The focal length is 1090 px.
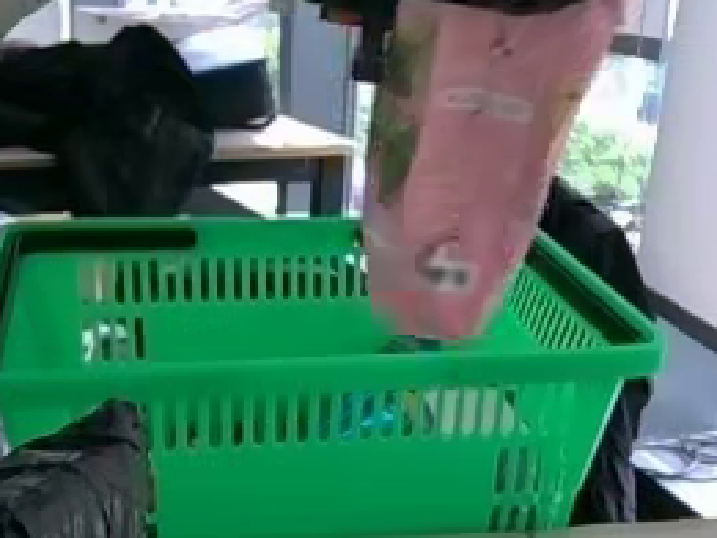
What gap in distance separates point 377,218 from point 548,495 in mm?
296

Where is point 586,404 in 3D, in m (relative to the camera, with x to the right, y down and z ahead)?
(0.136, 0.082, 0.636)

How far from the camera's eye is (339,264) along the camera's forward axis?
0.825 meters

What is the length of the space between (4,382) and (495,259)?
264 mm

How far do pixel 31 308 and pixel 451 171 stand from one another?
0.465 metres

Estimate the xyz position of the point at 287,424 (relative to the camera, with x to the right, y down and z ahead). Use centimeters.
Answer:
(-4.0, 8.9, 61.4)

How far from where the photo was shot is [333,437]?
0.622 m

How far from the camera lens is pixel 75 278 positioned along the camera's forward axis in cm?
79.3

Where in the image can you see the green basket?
[309,360]

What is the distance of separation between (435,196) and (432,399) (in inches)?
9.43

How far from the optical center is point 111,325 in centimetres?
80.0

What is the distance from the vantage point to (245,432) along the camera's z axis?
611 mm

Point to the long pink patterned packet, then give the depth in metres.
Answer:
[504, 80], 0.381 metres

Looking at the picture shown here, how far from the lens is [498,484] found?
0.645 m

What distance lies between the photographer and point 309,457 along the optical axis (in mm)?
622

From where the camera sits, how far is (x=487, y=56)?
0.375m
